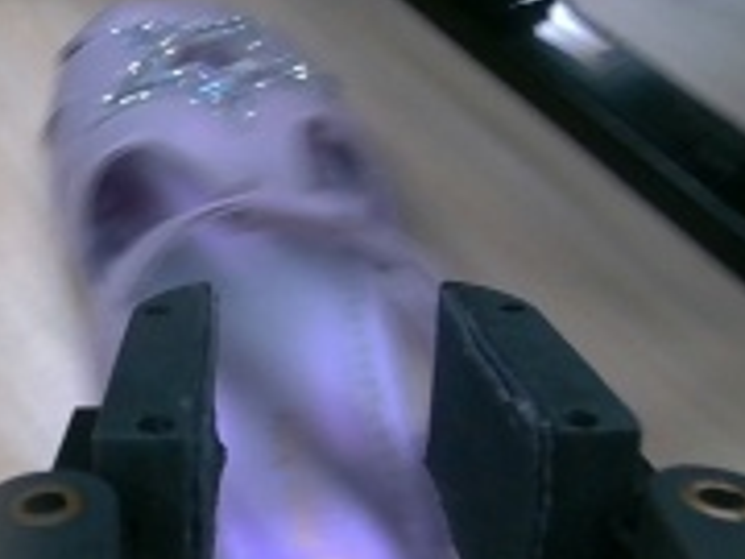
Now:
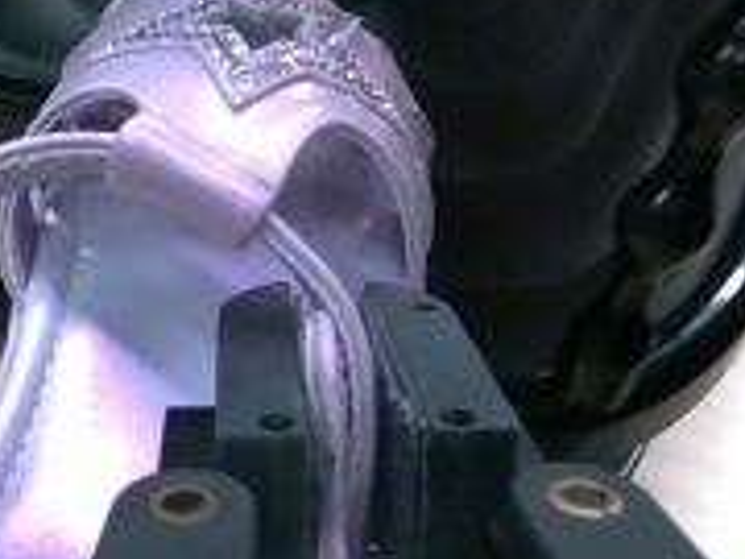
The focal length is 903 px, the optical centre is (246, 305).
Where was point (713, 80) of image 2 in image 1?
moved
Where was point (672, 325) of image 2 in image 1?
out of view
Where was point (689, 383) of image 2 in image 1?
out of view
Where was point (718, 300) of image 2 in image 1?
out of view
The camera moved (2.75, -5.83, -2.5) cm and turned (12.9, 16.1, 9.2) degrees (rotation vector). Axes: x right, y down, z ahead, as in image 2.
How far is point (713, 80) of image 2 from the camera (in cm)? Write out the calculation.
Match in image 1: it moved, so can't triangulate
Estimated depth ≈ 13.5 cm
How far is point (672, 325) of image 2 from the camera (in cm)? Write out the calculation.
Match in image 1: out of view, so can't triangulate
Estimated depth ≈ 18.2 cm
